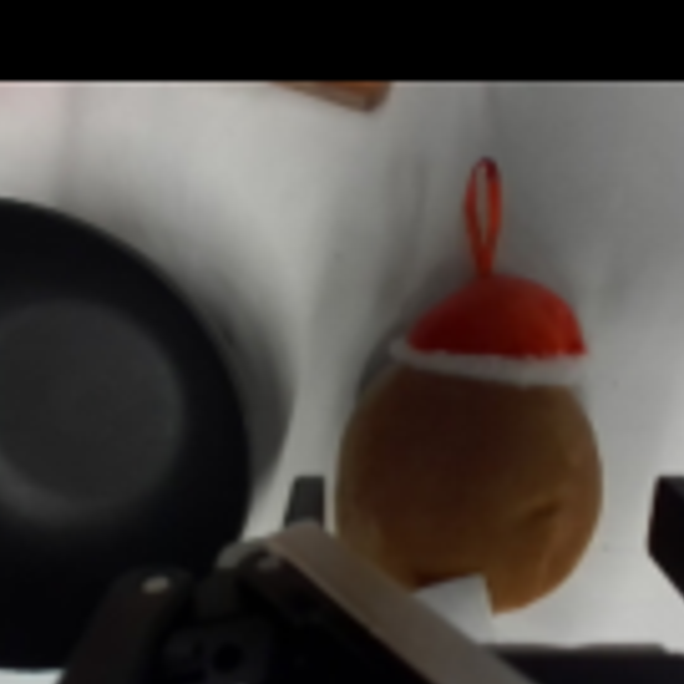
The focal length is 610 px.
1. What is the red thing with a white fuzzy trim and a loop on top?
A small Santa hat
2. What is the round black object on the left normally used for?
Frying food
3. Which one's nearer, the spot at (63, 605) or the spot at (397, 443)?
The spot at (397, 443) is closest.
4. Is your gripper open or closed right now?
My gripper is open.
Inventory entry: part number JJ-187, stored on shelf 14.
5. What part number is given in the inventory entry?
The part number is JJ-187.
